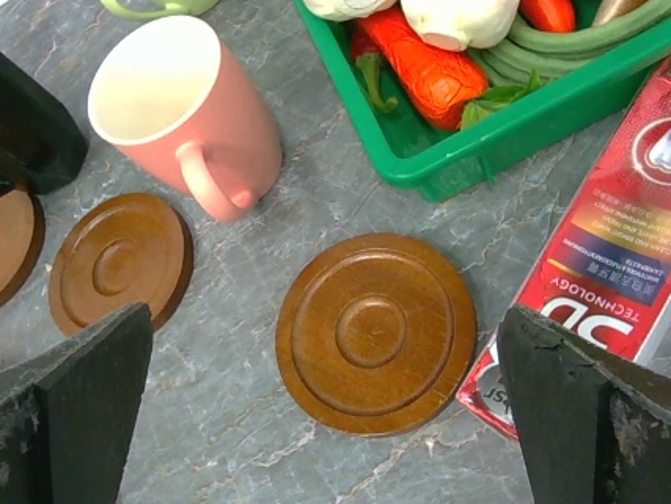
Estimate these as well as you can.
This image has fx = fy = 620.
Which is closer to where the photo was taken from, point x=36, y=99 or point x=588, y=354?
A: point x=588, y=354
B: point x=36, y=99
A: point x=588, y=354
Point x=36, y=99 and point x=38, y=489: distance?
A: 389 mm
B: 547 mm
A: 389 mm
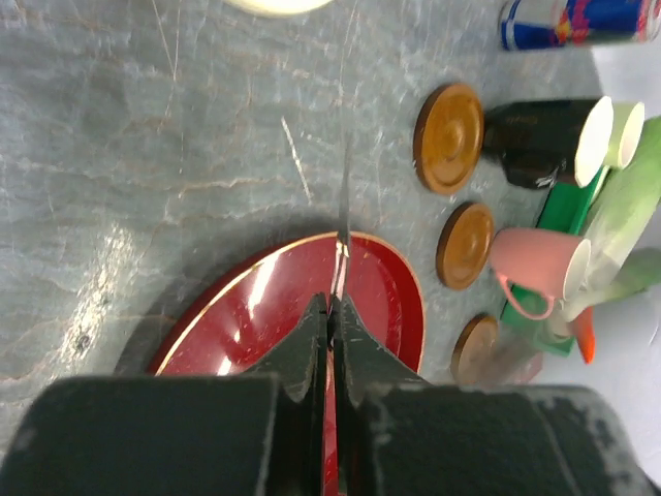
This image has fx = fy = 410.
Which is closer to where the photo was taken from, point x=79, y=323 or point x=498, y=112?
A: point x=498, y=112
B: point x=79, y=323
B: point x=79, y=323
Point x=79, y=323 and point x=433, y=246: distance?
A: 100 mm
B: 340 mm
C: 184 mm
B: 340 mm
